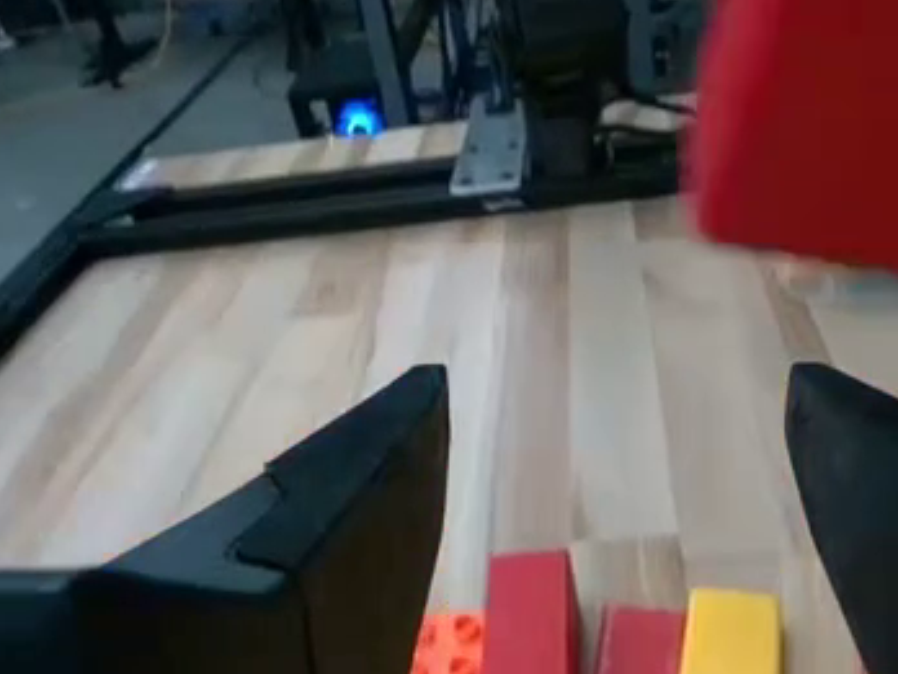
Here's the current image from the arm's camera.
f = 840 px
1. If the red block seen at column 535, row 639 should be pushed away from the yellow block seen at column 728, row 652, do the fingers go on its left or right side in the camera image?
right
2. The arm sets a ruler down so it separates the yellow block seen at column 728, row 652 from the red block seen at column 535, row 639. Which side of the ruler is the red block seen at column 535, row 639 on in the image, right or left?
left
